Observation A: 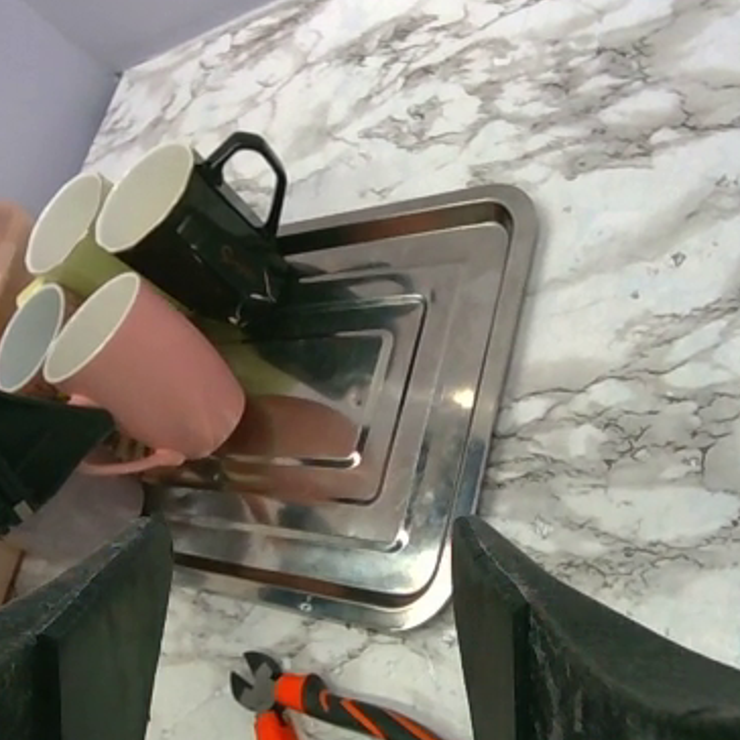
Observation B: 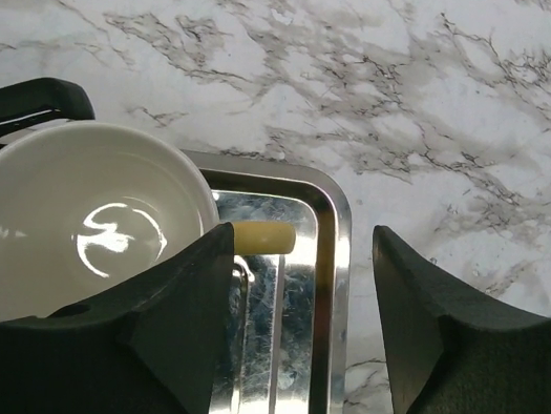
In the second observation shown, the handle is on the left.
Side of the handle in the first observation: left.
